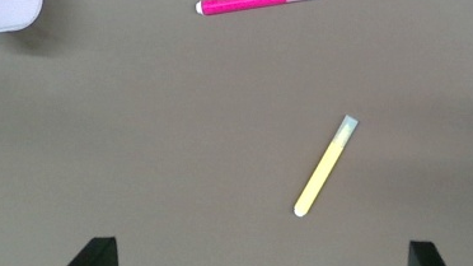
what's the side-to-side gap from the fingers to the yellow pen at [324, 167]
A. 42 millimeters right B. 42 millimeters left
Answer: A. 42 millimeters right
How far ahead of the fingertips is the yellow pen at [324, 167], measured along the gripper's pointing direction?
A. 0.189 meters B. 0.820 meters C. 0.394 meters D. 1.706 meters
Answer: C. 0.394 meters
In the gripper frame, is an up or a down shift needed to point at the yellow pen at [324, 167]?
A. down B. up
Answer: A. down
